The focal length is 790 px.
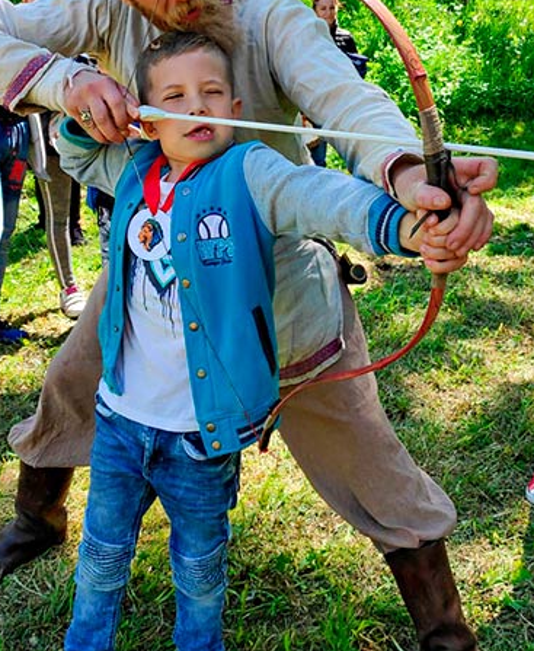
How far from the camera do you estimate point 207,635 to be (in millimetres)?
2140

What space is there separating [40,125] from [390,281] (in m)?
2.34

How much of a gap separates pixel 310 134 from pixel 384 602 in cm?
169

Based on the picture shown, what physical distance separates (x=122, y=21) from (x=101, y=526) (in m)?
1.29

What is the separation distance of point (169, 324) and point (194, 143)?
1.38ft

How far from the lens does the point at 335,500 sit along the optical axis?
7.22ft

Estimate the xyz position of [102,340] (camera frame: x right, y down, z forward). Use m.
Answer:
(-0.40, 0.03, 1.98)

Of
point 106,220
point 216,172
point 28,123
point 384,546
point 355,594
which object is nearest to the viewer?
point 216,172

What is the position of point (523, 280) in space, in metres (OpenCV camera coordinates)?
(1.67, -0.30, 5.10)

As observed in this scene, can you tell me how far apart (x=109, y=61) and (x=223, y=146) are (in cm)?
61

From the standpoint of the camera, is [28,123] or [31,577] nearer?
[31,577]

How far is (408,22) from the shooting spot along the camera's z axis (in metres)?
9.05

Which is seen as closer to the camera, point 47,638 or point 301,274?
point 301,274

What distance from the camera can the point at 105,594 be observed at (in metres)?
2.06

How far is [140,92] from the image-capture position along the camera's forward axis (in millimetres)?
1820

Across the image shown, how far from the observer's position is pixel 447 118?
9.18 meters

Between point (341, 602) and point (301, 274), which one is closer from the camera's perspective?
point (301, 274)

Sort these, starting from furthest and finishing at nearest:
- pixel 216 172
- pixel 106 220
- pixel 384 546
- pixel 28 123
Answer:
pixel 28 123 → pixel 106 220 → pixel 384 546 → pixel 216 172

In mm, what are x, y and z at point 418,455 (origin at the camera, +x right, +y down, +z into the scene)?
(639, 544, 3350)

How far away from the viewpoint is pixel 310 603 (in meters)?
2.61

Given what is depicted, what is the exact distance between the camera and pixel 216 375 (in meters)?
1.74

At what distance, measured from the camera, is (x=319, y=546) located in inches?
112

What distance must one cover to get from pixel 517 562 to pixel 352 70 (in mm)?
1852
